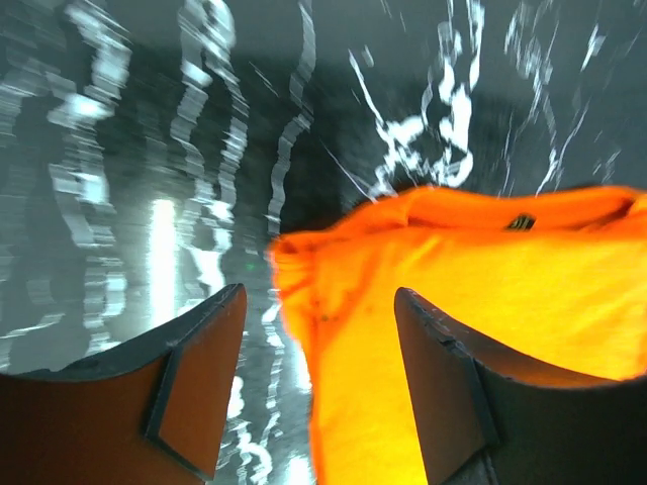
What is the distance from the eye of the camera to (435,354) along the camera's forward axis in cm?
10.0

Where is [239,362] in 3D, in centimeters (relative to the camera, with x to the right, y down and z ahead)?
(-5.2, 7.0, 23.8)

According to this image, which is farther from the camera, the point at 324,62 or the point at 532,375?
the point at 324,62

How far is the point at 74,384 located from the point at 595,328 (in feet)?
0.869

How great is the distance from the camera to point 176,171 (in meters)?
0.206

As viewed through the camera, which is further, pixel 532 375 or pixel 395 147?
pixel 395 147

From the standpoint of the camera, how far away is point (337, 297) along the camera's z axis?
20.9 cm

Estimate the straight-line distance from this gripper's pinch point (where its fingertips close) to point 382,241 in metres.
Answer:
0.070

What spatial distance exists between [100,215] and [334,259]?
12.6 centimetres

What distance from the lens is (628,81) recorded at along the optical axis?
0.223 m

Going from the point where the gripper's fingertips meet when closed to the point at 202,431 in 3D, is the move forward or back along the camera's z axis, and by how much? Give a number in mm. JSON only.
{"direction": "back", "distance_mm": 46}

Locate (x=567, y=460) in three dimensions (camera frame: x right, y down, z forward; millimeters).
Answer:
(32, 28, 52)

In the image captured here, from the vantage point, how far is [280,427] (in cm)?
25.3

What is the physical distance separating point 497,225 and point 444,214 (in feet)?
0.109

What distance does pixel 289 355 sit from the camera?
0.241m

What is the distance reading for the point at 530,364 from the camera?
0.078m

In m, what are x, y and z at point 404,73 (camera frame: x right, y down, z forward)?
(0.042, -0.091, 0.207)

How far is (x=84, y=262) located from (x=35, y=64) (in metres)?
0.099

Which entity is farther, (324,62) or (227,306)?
(324,62)

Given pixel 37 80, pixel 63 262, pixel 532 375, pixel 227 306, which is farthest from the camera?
pixel 63 262

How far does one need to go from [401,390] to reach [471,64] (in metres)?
0.184

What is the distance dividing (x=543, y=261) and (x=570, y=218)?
0.040 meters

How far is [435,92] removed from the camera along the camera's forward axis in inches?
8.33

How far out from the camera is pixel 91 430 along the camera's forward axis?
0.184ft

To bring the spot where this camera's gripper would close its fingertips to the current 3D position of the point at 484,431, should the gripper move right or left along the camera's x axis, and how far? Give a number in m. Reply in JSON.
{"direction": "right", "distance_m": 0.030}

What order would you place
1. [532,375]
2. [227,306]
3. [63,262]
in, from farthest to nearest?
[63,262], [227,306], [532,375]

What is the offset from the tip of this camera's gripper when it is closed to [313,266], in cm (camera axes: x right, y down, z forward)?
(-0.4, -0.9, 6.4)
